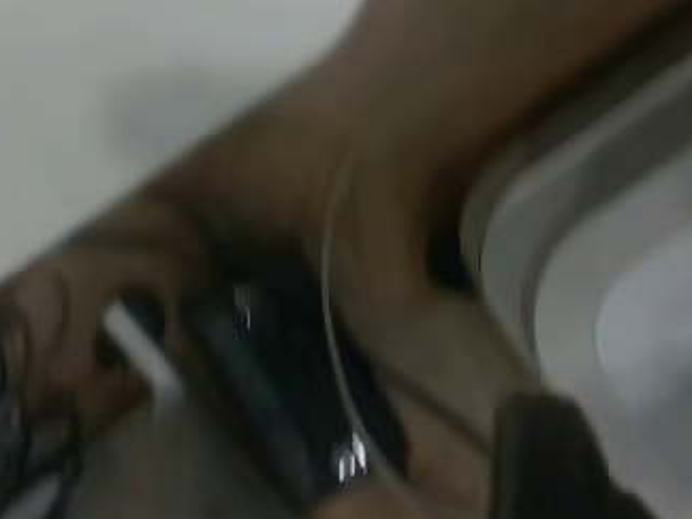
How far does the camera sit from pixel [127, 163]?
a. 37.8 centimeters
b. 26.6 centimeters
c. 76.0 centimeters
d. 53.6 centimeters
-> a
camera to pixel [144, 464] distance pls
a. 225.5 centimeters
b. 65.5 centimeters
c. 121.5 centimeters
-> c
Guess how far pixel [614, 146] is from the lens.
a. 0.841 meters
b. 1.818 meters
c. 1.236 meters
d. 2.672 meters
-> a
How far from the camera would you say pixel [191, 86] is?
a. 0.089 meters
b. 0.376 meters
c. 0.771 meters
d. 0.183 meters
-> b
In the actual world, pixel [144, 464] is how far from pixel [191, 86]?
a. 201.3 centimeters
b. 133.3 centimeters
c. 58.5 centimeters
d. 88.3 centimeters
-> d
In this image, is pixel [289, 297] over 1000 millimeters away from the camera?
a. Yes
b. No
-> a
